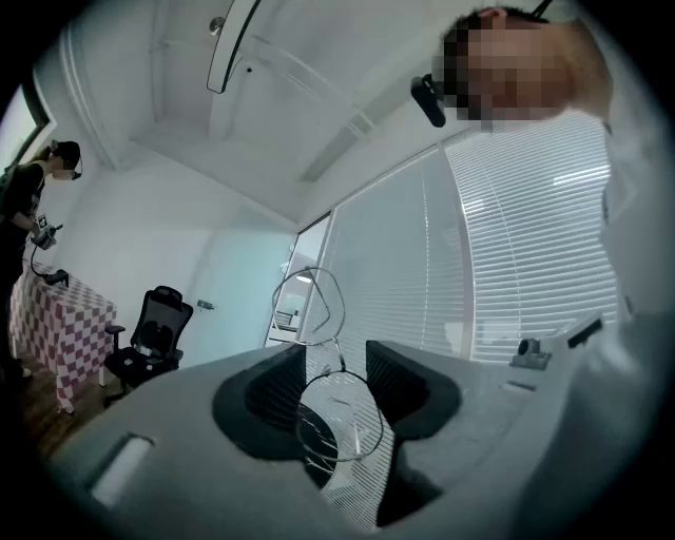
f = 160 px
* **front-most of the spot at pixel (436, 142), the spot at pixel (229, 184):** The spot at pixel (436, 142)
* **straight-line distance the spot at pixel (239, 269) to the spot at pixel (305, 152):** 7.2 feet
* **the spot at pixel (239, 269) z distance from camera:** 6.4 feet
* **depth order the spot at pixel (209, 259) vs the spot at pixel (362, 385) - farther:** The spot at pixel (209, 259)
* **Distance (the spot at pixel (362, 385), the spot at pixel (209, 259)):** 7.1 feet
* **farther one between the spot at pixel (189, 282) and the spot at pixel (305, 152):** The spot at pixel (305, 152)
